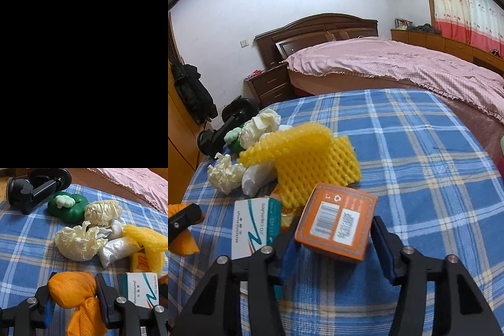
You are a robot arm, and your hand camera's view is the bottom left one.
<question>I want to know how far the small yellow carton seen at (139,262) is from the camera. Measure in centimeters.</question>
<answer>19.4 cm, roughly.</answer>
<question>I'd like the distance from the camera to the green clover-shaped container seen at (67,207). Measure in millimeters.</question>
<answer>I'd say 231 mm.</answer>
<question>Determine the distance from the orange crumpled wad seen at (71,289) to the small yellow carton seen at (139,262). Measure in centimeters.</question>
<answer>15.0 cm</answer>
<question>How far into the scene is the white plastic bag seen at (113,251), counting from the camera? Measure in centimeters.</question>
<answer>Close to 19.0 cm.</answer>
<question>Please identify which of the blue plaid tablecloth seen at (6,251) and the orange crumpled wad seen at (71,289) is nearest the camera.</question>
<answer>The orange crumpled wad.</answer>
